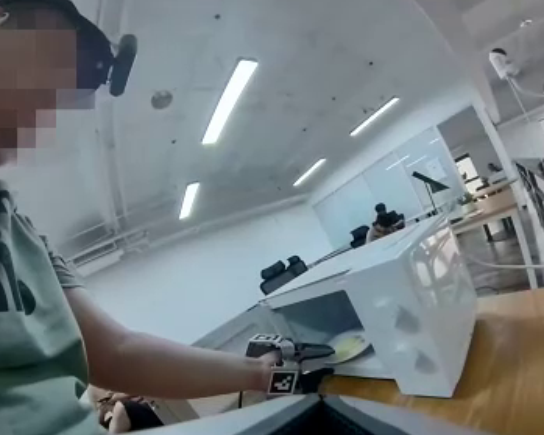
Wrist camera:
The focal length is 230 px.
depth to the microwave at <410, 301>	0.8 ft
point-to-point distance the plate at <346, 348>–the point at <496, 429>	1.2 ft
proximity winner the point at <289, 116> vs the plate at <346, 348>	the plate at <346, 348>
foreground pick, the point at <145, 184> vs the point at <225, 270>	the point at <145, 184>
